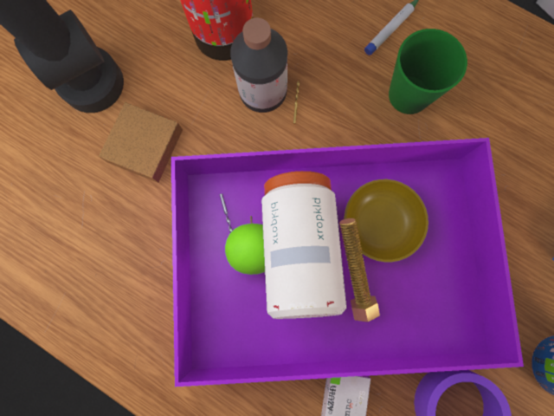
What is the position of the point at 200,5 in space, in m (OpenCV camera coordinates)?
(-0.088, -0.233, 0.492)

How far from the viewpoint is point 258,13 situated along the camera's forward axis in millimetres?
625

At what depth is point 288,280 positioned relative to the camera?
0.430m

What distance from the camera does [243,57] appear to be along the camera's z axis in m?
0.487

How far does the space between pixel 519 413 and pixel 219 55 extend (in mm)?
605

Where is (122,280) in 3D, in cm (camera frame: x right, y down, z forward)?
(-20.3, 9.5, 56.1)

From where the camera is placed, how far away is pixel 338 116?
596 millimetres

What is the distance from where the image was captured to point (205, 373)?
51.0 cm

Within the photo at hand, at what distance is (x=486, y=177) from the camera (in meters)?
0.512

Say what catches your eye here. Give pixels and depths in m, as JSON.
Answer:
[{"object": "marker", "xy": [390, 28], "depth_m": 0.603}, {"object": "bolt", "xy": [357, 269], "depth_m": 0.505}, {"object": "jar", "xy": [302, 247], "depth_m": 0.436}, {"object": "bottle", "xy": [260, 66], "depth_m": 0.488}]

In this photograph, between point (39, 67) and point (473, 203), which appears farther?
point (473, 203)

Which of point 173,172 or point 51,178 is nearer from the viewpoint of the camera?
point 173,172

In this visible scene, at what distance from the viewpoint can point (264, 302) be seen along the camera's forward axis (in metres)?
0.550

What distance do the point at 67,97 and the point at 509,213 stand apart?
609 millimetres

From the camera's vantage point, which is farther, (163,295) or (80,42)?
(163,295)

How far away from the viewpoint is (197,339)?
1.784ft

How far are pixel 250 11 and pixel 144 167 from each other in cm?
24.5

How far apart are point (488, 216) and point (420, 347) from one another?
18.3cm
